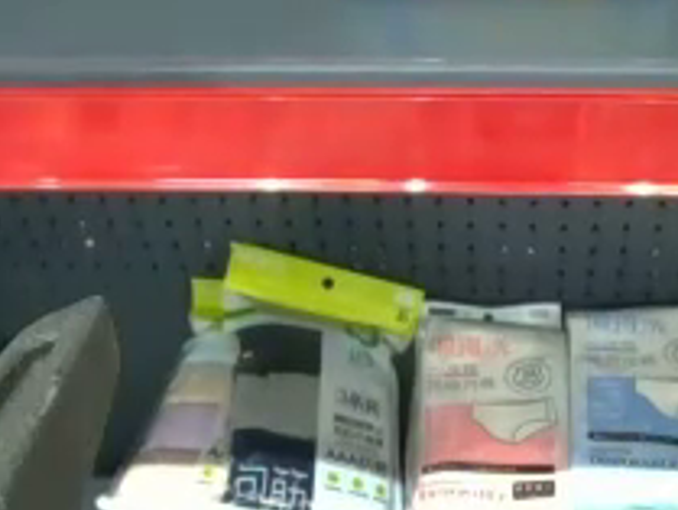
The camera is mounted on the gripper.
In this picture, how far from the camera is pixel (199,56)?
Roughly 0.427 metres
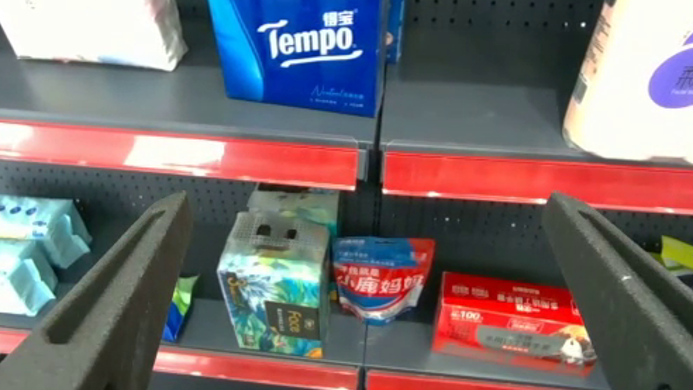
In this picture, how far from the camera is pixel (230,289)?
Roughly 0.595 metres
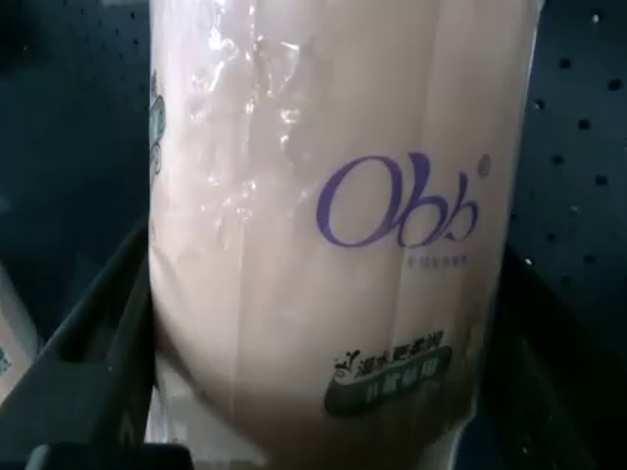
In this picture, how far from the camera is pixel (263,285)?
Roughly 0.076 metres
